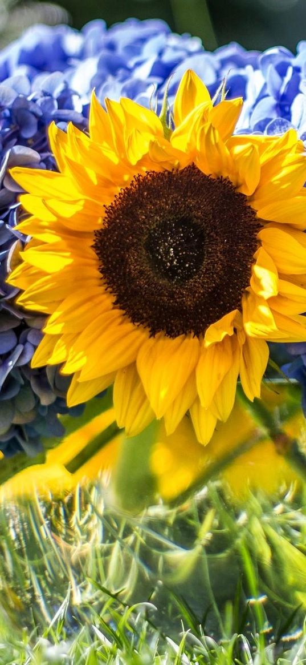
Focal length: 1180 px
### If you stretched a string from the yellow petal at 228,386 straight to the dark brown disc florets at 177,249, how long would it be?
6.6 cm.

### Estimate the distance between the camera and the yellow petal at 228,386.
53.7 cm.

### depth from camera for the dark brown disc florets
53.3 cm.

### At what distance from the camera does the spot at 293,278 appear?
52.6 cm.

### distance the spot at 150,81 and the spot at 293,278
12.4 cm.

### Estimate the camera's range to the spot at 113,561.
58.5 cm.

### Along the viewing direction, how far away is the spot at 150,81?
56.9 cm.

